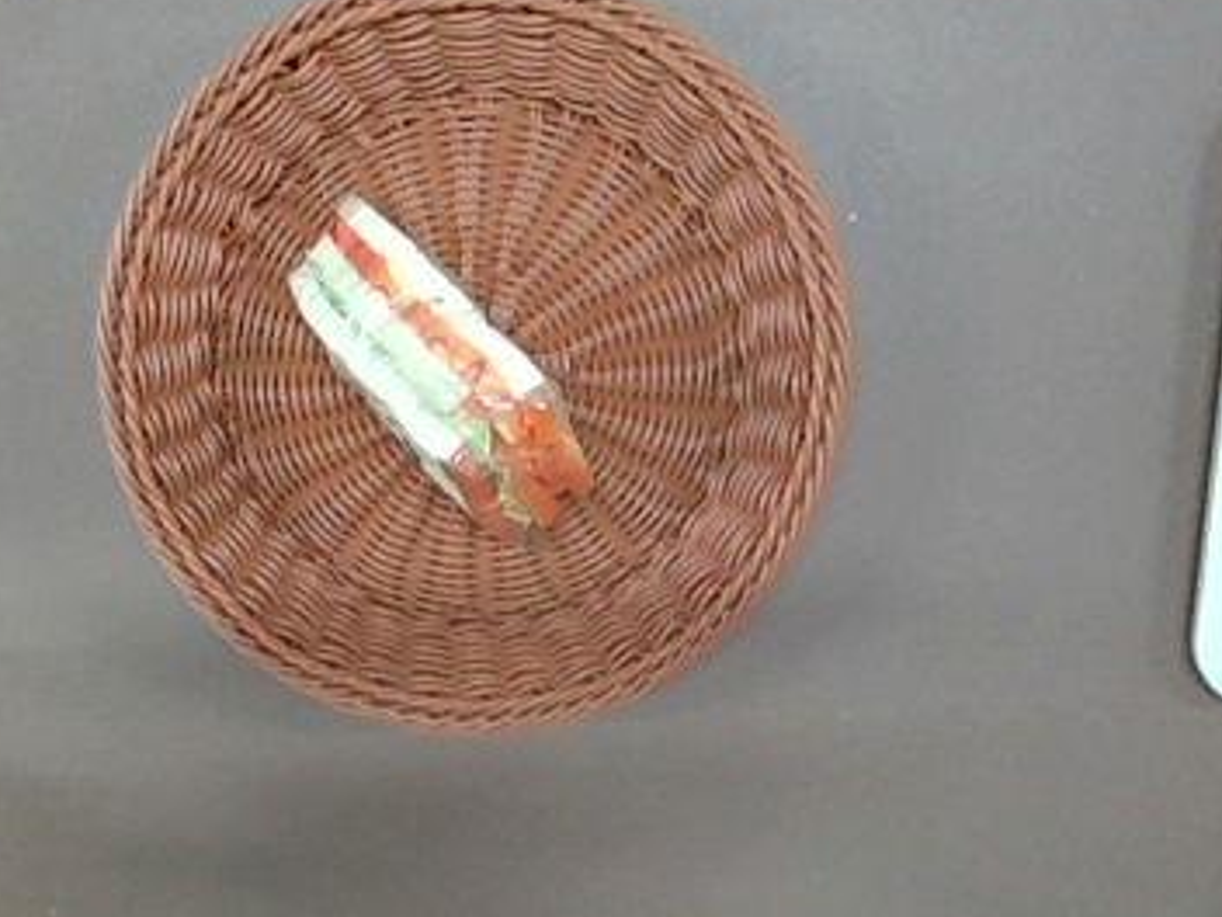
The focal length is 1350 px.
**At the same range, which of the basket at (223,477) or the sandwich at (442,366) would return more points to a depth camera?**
the basket

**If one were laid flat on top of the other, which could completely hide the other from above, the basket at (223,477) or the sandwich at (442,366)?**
the basket

